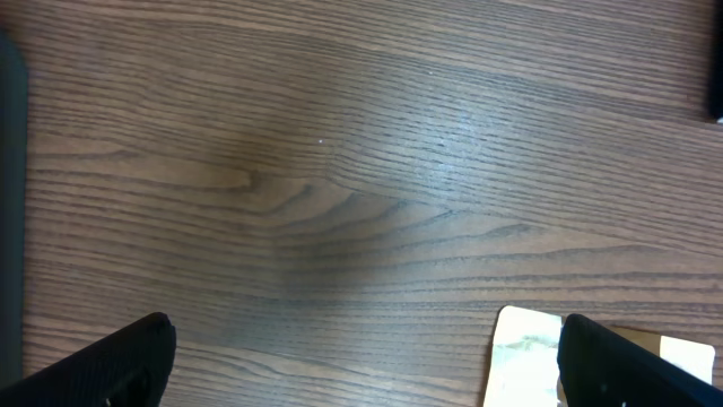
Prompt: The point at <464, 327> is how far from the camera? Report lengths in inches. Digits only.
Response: 9.9

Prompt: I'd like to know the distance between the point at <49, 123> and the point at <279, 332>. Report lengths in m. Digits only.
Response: 0.199

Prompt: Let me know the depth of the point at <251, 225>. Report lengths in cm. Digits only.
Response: 24.0

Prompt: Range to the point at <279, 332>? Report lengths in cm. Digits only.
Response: 25.1

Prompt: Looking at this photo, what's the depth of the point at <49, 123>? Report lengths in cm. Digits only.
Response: 22.9

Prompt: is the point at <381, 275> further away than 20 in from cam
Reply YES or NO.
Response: NO

